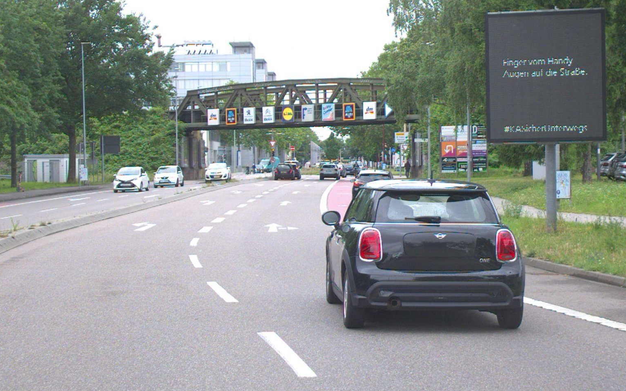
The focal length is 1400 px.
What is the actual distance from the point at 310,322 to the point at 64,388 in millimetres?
4588

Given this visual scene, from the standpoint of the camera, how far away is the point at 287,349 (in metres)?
12.0

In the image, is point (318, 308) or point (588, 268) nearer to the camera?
point (318, 308)

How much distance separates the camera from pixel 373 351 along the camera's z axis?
38.8 ft

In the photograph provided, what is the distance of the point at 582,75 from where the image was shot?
28672 millimetres

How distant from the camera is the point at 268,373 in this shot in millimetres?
10489

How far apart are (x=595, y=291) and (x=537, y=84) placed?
11.4m

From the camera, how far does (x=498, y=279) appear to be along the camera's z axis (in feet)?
40.5

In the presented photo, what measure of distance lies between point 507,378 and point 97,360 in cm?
329

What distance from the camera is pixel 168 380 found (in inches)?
400

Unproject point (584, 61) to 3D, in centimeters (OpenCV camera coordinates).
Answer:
(555, -272, 2864)

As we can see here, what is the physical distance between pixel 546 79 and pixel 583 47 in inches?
39.0

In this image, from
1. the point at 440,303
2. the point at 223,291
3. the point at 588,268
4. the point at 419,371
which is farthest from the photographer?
the point at 588,268

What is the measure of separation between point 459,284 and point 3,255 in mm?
13538

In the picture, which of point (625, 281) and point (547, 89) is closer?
point (625, 281)

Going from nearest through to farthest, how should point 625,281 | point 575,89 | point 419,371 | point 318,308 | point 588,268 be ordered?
point 419,371 < point 318,308 < point 625,281 < point 588,268 < point 575,89

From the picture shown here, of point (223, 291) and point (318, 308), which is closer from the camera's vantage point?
point (318, 308)

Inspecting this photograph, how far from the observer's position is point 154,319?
1424 cm

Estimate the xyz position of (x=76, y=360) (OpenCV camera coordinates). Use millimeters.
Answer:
(-1880, 1302, 11189)

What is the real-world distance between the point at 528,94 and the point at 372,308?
57.0ft

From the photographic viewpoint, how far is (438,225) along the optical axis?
490 inches

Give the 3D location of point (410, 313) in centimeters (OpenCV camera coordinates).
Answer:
(86, 104, 1243)

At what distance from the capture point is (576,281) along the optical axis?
64.6 feet
